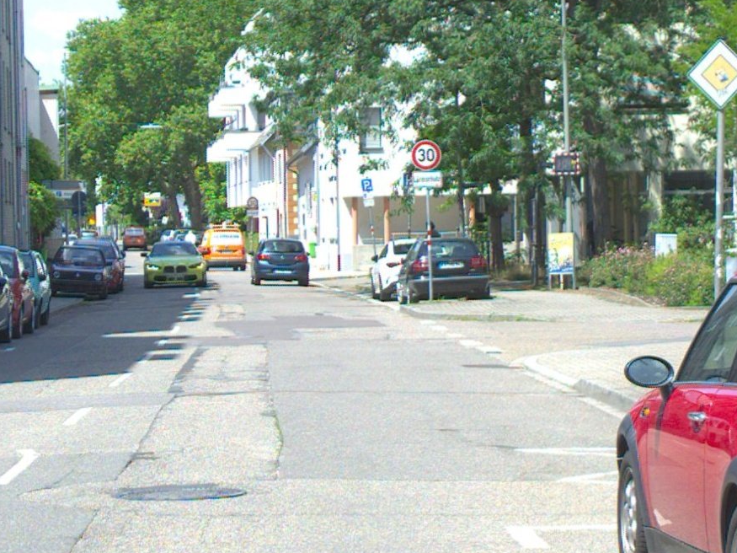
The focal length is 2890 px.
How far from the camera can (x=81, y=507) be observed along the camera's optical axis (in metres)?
16.3

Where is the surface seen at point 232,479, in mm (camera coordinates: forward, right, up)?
(17940, -841, -1251)

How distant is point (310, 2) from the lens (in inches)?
2698

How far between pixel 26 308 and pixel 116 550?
28946mm

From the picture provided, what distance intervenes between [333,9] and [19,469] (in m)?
50.2

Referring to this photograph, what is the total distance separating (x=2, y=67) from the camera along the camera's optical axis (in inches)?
2895

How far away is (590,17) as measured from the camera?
68.9m

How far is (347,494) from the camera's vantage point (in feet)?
55.4

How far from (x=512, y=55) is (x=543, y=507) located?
4902cm

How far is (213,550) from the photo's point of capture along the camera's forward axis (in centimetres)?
1416

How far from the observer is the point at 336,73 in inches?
2739

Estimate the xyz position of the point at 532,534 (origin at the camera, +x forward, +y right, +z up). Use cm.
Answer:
(1472, 83, -130)

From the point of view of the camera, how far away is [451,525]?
15.2 meters

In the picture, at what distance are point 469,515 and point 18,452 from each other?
19.7 ft

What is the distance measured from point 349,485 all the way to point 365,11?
5062 cm

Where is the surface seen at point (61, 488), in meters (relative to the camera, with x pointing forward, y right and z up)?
(17.44, -1.87, -1.28)

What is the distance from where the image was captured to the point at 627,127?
236ft
